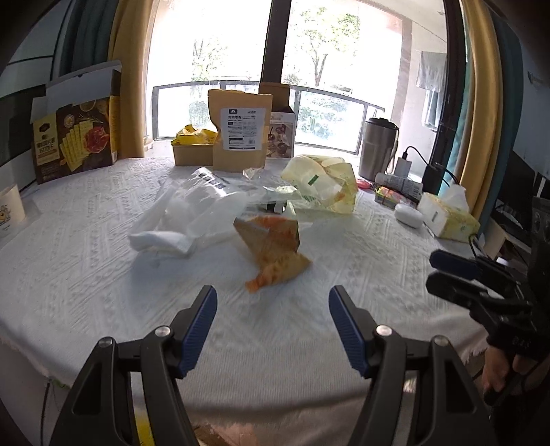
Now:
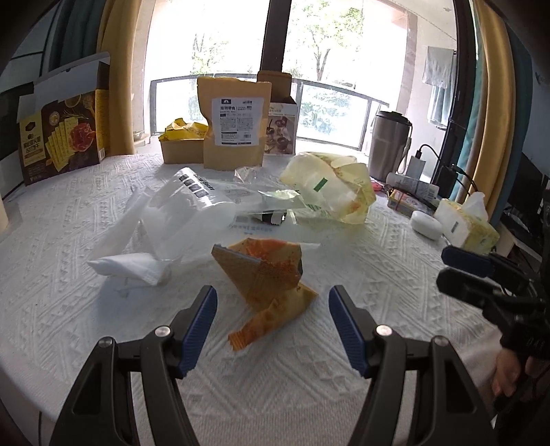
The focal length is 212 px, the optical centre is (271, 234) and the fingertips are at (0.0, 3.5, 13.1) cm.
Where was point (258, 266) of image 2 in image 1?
[266, 234]
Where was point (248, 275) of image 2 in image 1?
[259, 241]
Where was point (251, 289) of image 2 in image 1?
[262, 251]
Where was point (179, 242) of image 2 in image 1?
[203, 223]
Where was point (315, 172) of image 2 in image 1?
[309, 170]
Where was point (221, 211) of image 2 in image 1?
[236, 200]
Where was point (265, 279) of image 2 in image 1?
[272, 244]
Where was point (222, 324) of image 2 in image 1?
[239, 280]
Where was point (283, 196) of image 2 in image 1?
[283, 191]
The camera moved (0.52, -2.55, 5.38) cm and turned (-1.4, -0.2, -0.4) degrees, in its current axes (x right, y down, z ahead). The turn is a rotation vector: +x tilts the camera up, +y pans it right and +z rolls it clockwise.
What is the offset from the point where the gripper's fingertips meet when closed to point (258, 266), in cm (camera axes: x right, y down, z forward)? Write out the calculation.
In image 1: (266, 234)
Lens distortion: small
With the camera's turn undone = (266, 234) rotated by (1.4, 0.2, 0.4) degrees = (267, 229)
Shift in y = 229 - 266 = -37 px
Pixels from centre = 229 - 234 = -5 px
Depth = (focal length × move down - pixels from centre × move ahead) / shift = (212 × (-2.55) - (-5) × 5.38) / (-37) = (-540.6 - (-26.9)) / (-37) = -513.7 / (-37) = 13.9 cm
Right of the camera = (x - centre x) × depth / focal length = (258 - 271) × 13.9 / 212 = -0.9 cm
Down from the camera = (y - centre y) × depth / focal length = (266 - 234) × 13.9 / 212 = 2.1 cm
From the fingertips = (right, down, depth) - fingertips = (-0.9, 2.1, 13.9) - (0.0, 3.5, 13.1) = (-0.9, -1.4, 0.8) cm
Would the fingertips close on that exact spot? maybe
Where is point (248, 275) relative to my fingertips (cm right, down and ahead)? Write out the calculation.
In image 1: (259, 241)
Lens distortion: small
With the camera's turn undone = (259, 241) rotated by (1.4, 0.2, 0.4) degrees = (260, 236)
Shift in y = 236 - 275 = -39 px
Pixels from centre = 236 - 234 = 2 px
Depth = (focal length × move down - pixels from centre × move ahead) / shift = (212 × (-2.55) - 2 × 5.38) / (-39) = (-540.6 - 10.76) / (-39) = -551.36 / (-39) = 14.1 cm
Right of the camera = (x - centre x) × depth / focal length = (248 - 271) × 14.1 / 212 = -1.5 cm
Down from the camera = (y - centre y) × depth / focal length = (275 - 234) × 14.1 / 212 = 2.7 cm
From the fingertips = (right, down, depth) - fingertips = (-1.5, 2.7, 14.1) - (0.0, 3.5, 13.1) = (-1.5, -0.8, 1.0) cm
Would the fingertips close on that exact spot? maybe
